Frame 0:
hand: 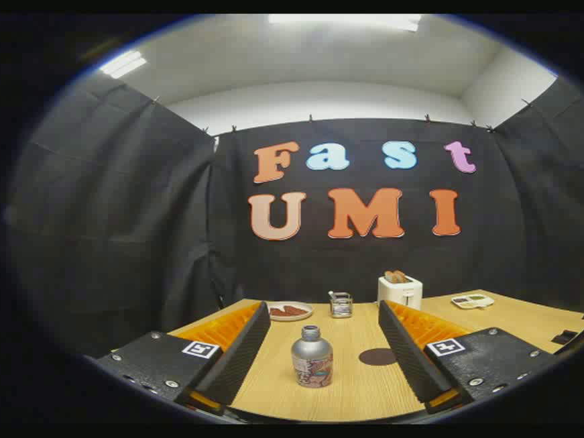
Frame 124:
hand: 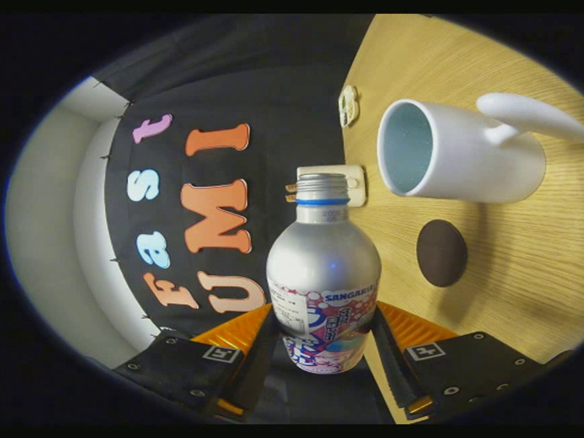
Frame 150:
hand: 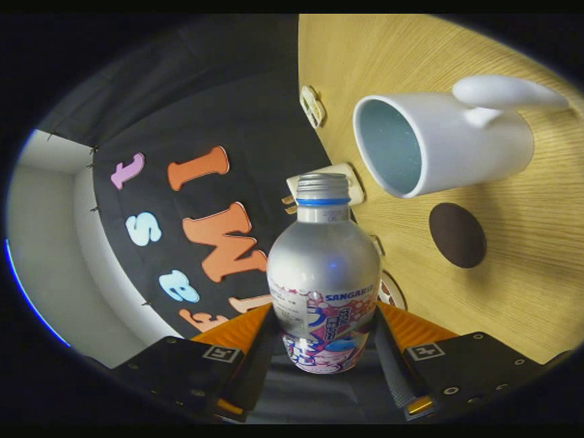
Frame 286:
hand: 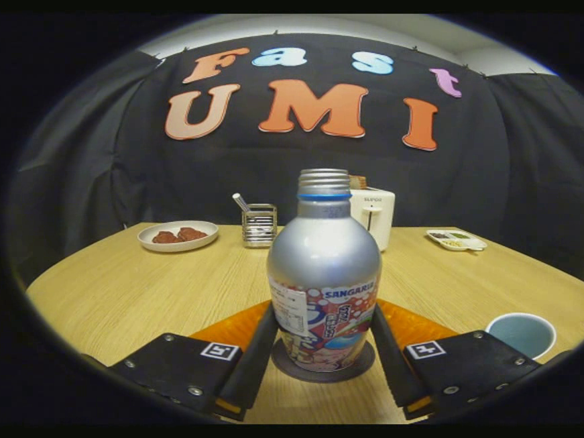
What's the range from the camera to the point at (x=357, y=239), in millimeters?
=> 107mm
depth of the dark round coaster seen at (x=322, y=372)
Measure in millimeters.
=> 130mm
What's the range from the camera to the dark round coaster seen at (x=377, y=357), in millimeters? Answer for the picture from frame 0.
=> 418mm
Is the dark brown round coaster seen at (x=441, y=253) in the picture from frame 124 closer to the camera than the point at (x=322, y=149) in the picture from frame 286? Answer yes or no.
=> yes
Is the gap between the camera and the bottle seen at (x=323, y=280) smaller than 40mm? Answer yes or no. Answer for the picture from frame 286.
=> no
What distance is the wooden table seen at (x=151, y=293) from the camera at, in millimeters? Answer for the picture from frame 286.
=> 280mm
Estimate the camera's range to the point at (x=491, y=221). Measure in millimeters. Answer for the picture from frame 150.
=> 142mm
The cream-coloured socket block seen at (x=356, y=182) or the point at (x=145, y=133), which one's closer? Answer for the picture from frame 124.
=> the cream-coloured socket block seen at (x=356, y=182)
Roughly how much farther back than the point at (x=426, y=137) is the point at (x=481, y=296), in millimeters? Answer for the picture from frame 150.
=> 98mm
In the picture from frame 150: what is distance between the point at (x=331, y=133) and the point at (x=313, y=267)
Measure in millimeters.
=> 525mm
